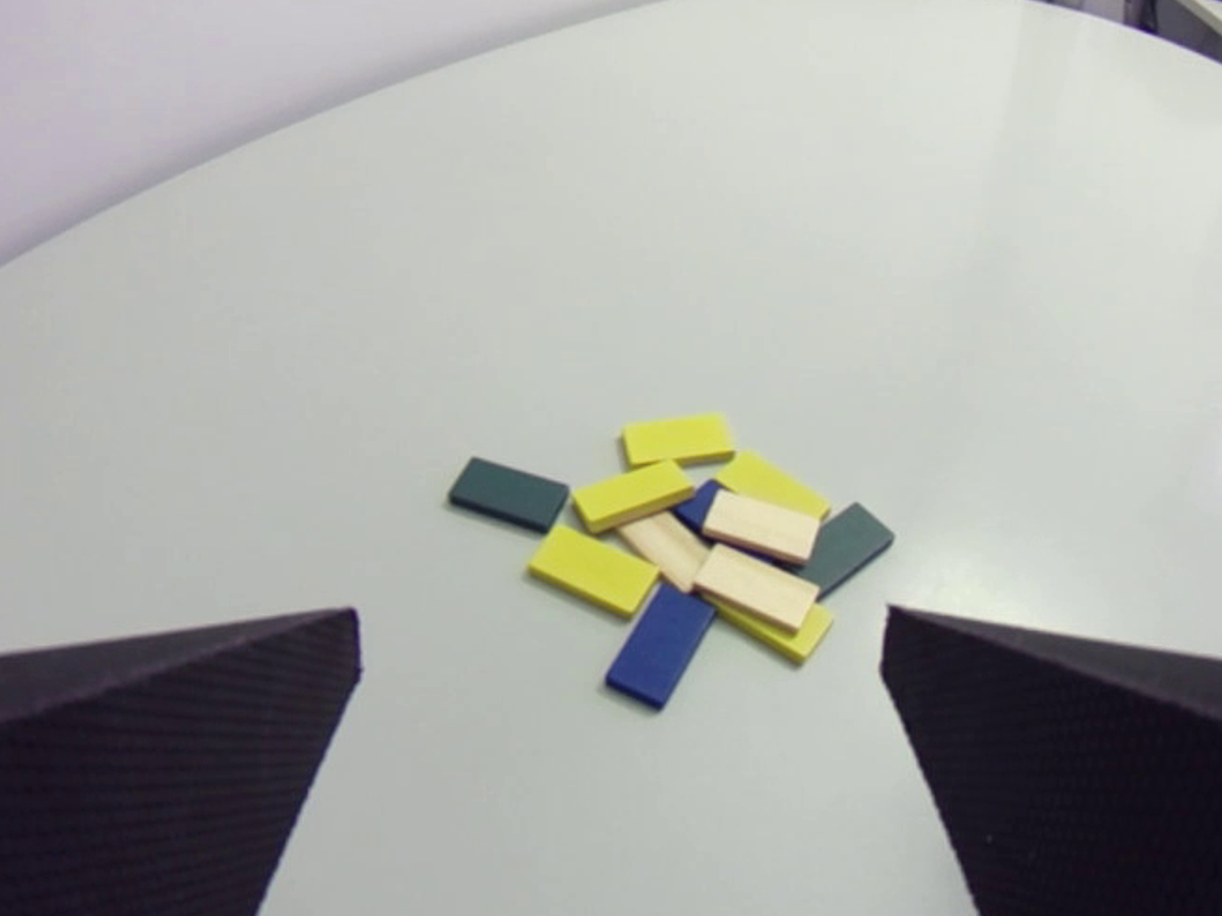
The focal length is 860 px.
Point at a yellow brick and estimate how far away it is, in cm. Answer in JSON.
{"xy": [580, 562], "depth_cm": 29.7}
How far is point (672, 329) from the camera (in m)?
0.394
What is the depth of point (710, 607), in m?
0.284
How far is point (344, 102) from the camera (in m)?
0.611
